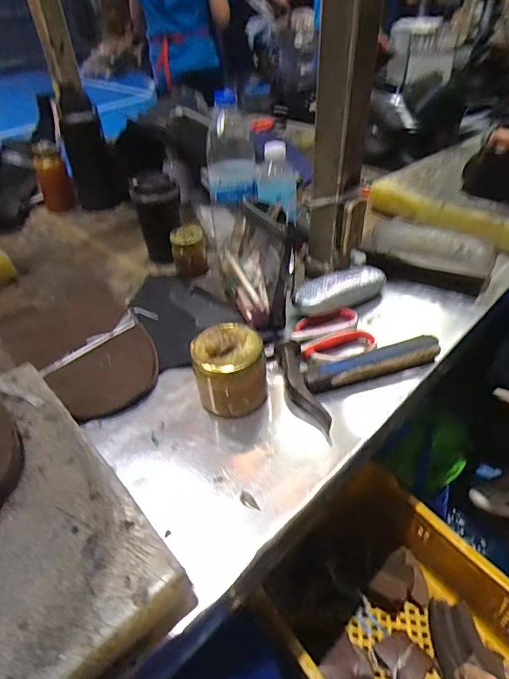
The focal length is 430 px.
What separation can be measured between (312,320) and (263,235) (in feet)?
0.467

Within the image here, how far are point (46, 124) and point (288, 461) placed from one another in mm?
859

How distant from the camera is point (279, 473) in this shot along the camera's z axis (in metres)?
0.445

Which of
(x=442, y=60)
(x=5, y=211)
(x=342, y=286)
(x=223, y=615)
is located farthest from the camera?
(x=442, y=60)

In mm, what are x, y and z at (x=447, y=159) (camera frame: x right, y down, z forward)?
(438, -409, 964)

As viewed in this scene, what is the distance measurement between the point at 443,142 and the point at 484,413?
26.43 inches

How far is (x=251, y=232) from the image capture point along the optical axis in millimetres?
639

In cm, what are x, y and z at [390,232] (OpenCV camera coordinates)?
(22.5, -17.8, 70.4)

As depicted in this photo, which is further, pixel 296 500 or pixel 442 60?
pixel 442 60

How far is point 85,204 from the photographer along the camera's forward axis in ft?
3.271

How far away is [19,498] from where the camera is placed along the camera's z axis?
364 millimetres

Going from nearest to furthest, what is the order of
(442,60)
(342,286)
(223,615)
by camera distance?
(223,615)
(342,286)
(442,60)

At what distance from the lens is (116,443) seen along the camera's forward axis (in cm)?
49.9

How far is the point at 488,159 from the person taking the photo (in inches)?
29.66

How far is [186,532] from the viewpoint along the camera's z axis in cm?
41.5

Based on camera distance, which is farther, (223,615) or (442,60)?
(442,60)

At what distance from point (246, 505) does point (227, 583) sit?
0.229 ft

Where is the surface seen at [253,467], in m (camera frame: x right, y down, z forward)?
(-0.001, 0.137, 0.456)

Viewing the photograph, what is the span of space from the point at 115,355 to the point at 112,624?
36.0 cm

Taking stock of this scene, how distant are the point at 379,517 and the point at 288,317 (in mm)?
546

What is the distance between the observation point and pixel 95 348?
61.7 centimetres

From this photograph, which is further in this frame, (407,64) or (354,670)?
(407,64)

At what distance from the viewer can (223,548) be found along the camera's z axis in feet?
1.303
